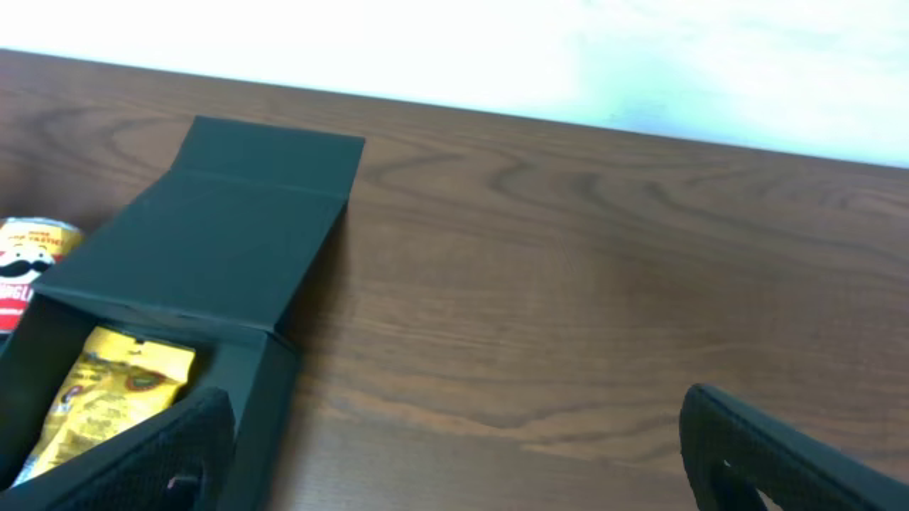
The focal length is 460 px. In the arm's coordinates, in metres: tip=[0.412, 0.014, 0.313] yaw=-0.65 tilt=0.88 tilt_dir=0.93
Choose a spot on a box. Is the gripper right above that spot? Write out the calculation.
Box: pixel (185, 274)
Where the gripper would land: (452, 461)
Gap right in the image ≈ -0.224 m
Gap up in the image ≈ 0.138 m
Image right, in the arm's axes = (cos(yaw), sin(yaw)) = (cos(-0.65), sin(-0.65)) = (0.796, -0.605)
Image up, in the arm's axes = (-sin(yaw), cos(yaw)) = (0.605, 0.796)
Move = gap right * image right + gap up * image up = -0.224 * (0.796, -0.605) + 0.138 * (0.605, 0.796) = (-0.095, 0.245) m
New position = tip + move = (0.412, 0.014) + (-0.095, 0.245) = (0.317, 0.259) m
Distance to move = sqrt((-0.095)^2 + 0.245^2) = 0.263 m
Lined up (within 0.02 m)? 0.263 >= 0.02, so no
